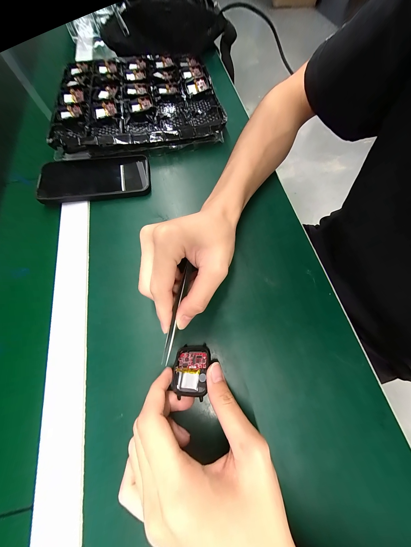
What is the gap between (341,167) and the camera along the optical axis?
4.126 ft

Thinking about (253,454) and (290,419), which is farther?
(290,419)

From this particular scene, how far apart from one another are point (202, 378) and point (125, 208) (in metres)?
0.252

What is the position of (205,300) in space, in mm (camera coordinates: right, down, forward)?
(0, 25, 169)

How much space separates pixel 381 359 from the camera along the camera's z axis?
322 mm

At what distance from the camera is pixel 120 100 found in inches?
12.75

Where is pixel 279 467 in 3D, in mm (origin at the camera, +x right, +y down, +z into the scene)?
(65, 170, 158)

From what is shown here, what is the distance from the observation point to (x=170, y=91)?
33.7 cm

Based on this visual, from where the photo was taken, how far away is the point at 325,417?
176 millimetres

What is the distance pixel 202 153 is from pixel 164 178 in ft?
0.294

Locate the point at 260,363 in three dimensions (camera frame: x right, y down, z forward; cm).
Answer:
(5.8, 9.6, 19.1)

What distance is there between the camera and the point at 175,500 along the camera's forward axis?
0.350 feet

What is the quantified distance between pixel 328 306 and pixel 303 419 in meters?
0.122

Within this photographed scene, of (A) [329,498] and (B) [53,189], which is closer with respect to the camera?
(A) [329,498]

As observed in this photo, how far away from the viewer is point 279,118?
0.248m

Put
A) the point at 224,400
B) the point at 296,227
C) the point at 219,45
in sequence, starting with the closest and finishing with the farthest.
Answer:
1. the point at 224,400
2. the point at 296,227
3. the point at 219,45

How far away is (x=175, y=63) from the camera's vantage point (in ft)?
1.171

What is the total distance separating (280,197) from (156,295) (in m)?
0.228

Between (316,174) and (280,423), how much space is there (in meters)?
1.532

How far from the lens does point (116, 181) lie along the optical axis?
0.897ft

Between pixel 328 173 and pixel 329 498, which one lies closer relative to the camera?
pixel 329 498

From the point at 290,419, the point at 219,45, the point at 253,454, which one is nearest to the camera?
the point at 253,454

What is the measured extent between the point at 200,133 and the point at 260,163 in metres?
0.129
